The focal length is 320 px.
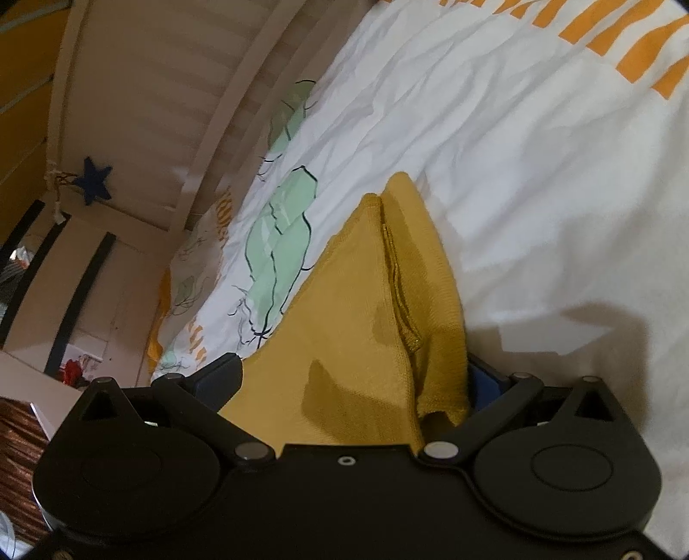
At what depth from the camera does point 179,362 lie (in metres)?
0.787

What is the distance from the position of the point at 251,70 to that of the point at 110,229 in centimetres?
95.8

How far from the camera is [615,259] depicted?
7.6 cm

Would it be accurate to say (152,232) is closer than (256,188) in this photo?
No

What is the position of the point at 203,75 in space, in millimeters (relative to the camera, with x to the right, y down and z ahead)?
(-492, -711, 848)

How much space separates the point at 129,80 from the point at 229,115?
1.477ft

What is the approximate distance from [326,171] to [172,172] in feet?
3.677

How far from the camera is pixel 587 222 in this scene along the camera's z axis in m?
0.089

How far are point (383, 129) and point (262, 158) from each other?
26.31 inches

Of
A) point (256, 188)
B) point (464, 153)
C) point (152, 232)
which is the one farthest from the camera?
point (152, 232)

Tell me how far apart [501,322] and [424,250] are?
0.054 m

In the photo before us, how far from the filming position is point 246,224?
748 mm

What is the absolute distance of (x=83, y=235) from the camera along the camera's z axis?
1068 mm

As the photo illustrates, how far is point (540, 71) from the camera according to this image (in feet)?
0.388

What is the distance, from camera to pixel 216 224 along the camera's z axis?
101.7 cm

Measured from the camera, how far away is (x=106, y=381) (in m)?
0.073

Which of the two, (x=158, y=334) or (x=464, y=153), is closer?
(x=464, y=153)

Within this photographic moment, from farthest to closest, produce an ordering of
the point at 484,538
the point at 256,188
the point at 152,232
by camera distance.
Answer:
1. the point at 152,232
2. the point at 256,188
3. the point at 484,538

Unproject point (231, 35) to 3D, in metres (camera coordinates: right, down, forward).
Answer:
(-0.374, -0.792, 0.750)

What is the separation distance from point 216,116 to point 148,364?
3.082ft

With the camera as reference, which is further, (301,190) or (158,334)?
(158,334)

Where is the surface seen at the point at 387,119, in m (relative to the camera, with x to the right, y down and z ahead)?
(0.034, -0.143, 0.254)

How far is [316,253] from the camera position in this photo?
0.308m
